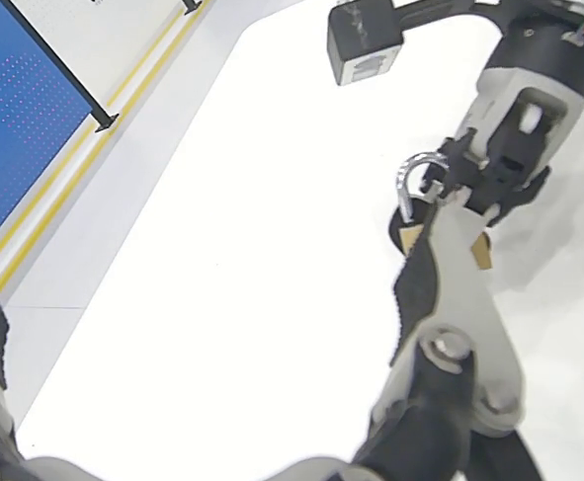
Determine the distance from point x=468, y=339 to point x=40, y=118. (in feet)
About 8.8ft apart.
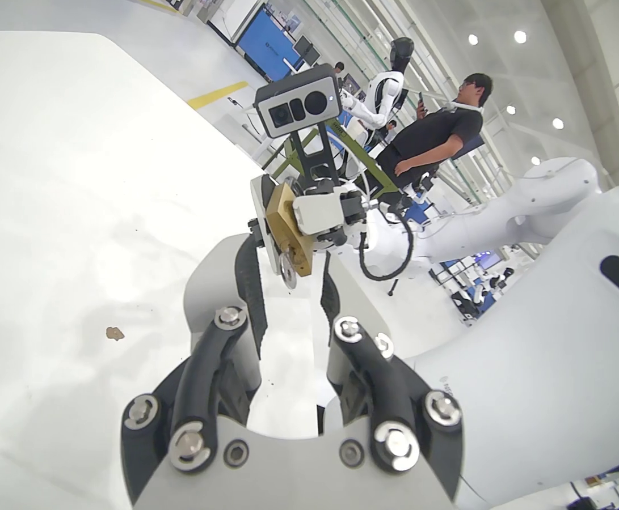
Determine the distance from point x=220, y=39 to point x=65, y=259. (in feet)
About 21.1ft apart.
